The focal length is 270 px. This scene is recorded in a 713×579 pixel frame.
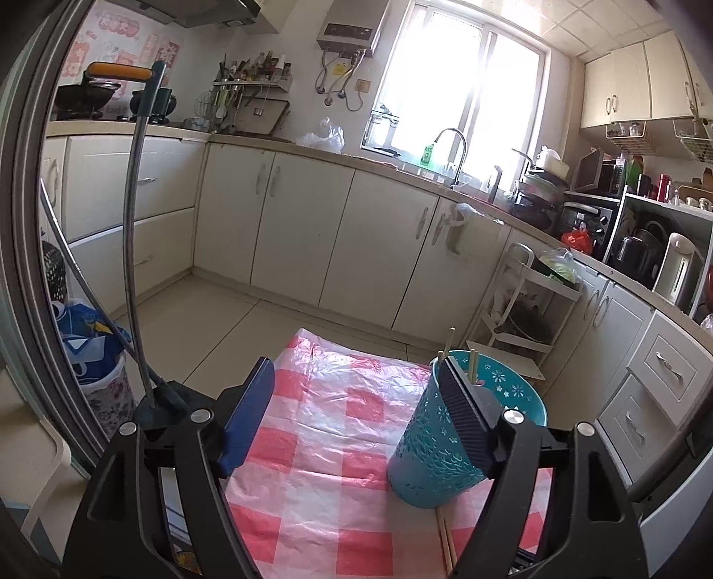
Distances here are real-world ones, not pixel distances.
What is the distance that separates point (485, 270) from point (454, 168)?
0.756 metres

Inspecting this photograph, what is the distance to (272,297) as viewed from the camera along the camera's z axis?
53.62 inches

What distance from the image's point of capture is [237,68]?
1.241m

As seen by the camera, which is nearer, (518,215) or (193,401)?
(193,401)

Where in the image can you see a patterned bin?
(111,401)

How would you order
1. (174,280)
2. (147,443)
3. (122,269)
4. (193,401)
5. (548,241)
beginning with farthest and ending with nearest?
(174,280), (548,241), (122,269), (193,401), (147,443)

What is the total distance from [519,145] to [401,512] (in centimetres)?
206.6

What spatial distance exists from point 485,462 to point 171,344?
3.693 ft

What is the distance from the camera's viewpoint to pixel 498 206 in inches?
60.25

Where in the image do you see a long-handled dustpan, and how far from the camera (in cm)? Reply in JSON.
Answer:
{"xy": [129, 222], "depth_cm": 29.1}

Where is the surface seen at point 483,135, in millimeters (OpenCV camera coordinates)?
(860, -1032, 1478)

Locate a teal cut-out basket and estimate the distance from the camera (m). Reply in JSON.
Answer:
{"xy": [424, 454], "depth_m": 0.220}

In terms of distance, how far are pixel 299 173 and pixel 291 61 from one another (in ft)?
3.332

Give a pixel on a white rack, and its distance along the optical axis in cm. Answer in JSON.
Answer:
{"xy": [526, 312], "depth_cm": 111.4}

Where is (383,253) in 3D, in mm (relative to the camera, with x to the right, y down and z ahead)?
(126, -161, 1207)

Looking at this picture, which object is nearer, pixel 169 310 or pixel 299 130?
pixel 169 310

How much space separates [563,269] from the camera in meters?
0.910

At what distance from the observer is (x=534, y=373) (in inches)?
36.78

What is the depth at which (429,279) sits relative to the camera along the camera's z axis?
1.225m

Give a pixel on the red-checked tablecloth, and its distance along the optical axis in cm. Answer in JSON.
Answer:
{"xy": [321, 428], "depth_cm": 31.7}

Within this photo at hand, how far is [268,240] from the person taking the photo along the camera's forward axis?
1242 mm

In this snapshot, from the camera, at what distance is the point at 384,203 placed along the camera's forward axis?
1126mm
